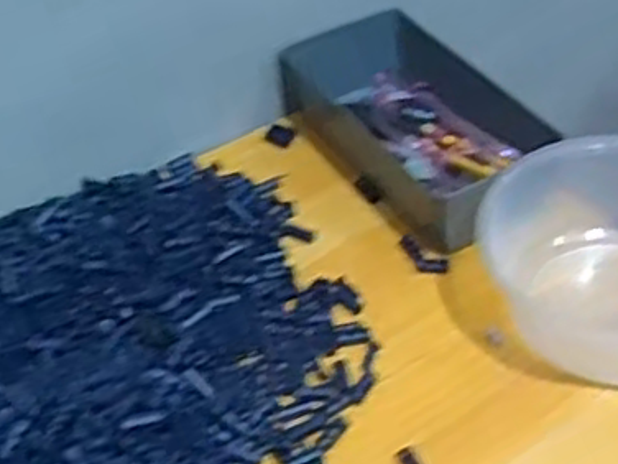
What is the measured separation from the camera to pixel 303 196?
0.595m

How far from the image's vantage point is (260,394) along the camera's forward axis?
487 mm

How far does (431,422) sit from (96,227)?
0.215 m

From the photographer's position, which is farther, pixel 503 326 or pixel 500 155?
pixel 500 155

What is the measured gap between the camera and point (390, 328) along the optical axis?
1.679ft

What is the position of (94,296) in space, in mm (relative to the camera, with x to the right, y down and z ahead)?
(-112, 34, 527)

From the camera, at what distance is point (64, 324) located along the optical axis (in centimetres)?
51.7

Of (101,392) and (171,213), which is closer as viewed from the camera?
(101,392)

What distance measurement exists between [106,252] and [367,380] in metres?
0.161

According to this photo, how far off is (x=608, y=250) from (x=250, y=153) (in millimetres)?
232

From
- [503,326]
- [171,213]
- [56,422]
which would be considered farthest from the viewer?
[171,213]

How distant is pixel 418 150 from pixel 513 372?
0.169m

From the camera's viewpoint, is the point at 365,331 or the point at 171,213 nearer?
the point at 365,331

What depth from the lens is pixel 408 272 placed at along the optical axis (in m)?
0.545

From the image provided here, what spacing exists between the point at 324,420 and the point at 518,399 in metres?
0.095

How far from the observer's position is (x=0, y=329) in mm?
515

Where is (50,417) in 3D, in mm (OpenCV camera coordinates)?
(-114, 82, 445)

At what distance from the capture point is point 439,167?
582mm

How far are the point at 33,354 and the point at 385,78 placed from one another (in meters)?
0.279

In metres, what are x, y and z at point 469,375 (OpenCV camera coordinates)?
(0.080, 0.072, 0.484)

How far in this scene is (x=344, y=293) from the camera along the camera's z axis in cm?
52.7

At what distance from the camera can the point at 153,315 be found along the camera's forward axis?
1.712ft

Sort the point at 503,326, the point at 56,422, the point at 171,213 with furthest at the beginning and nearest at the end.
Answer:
the point at 171,213, the point at 503,326, the point at 56,422
